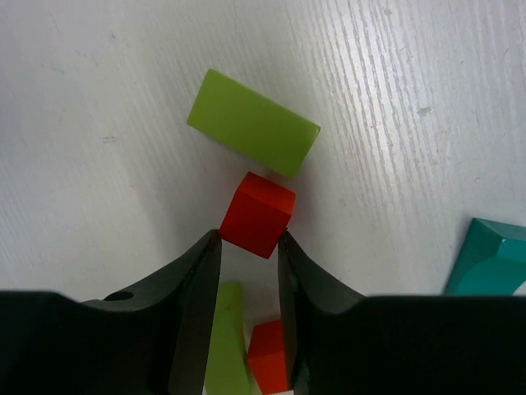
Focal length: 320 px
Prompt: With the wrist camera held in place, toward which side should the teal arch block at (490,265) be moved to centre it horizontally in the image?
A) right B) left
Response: B) left

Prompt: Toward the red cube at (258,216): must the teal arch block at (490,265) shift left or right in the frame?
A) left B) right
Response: A) left

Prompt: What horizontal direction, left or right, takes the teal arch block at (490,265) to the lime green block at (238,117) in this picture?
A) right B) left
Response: B) left

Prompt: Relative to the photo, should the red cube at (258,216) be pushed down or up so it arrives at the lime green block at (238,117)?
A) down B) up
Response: B) up

